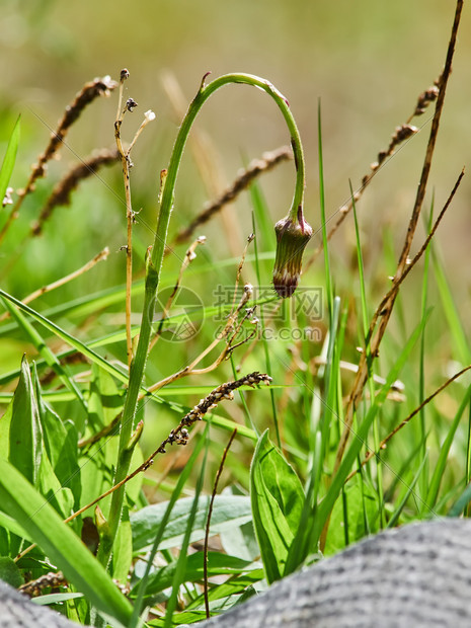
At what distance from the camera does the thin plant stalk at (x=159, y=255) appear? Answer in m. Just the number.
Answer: 0.223
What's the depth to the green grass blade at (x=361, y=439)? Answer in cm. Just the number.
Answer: 21.9
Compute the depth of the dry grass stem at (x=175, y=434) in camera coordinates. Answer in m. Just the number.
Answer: 0.218
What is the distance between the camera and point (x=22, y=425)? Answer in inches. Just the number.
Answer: 9.2
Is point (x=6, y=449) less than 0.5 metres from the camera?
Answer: Yes
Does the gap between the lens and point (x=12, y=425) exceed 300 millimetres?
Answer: No
